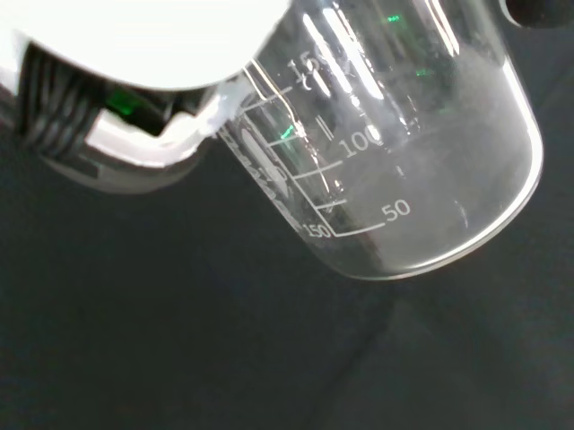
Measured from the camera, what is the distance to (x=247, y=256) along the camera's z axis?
0.278 m

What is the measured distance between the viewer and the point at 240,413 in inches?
11.11

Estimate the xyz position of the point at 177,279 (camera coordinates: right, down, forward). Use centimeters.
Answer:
(-5.3, 3.0, 25.9)

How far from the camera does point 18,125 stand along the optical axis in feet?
0.379

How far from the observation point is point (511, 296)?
0.390 meters

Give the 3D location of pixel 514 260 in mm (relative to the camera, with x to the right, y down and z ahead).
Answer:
(158, 31, 389)

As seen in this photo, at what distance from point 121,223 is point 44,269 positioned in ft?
0.118

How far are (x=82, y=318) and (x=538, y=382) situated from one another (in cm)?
33.6

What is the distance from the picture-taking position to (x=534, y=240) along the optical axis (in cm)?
39.8

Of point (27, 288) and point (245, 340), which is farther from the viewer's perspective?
point (245, 340)

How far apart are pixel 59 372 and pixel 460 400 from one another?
0.257 metres

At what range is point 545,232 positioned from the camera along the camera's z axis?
405 mm

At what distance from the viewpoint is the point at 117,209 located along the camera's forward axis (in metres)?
0.242

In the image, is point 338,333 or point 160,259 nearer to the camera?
point 160,259

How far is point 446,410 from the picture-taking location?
0.362 meters

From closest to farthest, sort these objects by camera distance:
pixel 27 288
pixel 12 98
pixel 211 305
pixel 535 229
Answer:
pixel 12 98 → pixel 27 288 → pixel 211 305 → pixel 535 229

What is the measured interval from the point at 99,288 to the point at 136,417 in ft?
0.209
